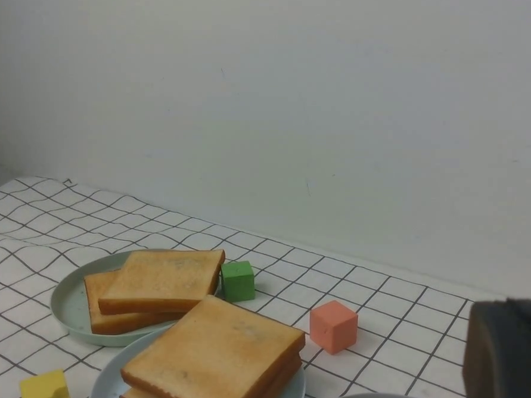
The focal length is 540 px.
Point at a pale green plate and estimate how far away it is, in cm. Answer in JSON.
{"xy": [70, 312], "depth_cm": 61.3}
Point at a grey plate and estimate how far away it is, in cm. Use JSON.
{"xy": [109, 386], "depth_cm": 49.7}
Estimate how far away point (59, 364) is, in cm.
53.5
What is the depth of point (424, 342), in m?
0.565
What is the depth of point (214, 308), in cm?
52.9
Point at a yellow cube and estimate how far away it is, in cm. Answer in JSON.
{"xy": [43, 383], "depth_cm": 46.1}
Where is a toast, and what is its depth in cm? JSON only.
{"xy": [165, 279], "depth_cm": 61.2}
